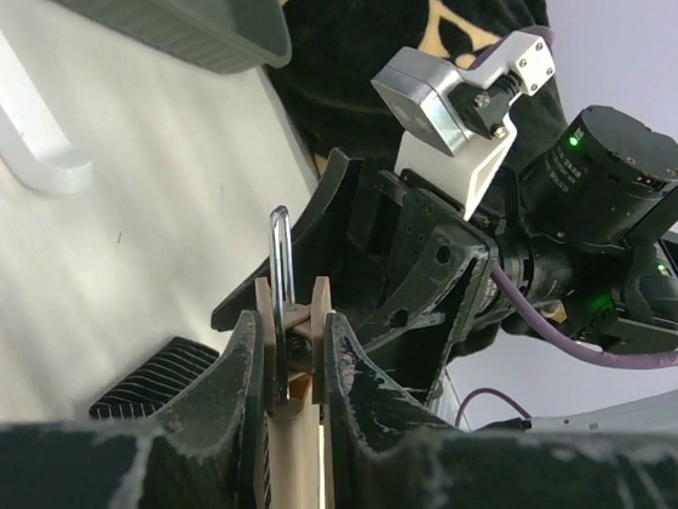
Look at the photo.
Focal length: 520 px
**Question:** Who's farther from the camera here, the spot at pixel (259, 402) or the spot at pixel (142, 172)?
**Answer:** the spot at pixel (142, 172)

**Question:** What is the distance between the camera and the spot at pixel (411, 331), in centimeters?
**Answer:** 24 cm

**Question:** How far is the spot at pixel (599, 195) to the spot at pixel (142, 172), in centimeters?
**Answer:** 28 cm

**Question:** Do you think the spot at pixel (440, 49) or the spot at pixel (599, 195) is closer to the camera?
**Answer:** the spot at pixel (599, 195)

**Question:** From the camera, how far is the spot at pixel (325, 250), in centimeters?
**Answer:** 29 cm

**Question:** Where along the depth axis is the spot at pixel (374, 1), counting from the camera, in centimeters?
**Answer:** 55 cm

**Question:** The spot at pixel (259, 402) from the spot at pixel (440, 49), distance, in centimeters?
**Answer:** 55 cm

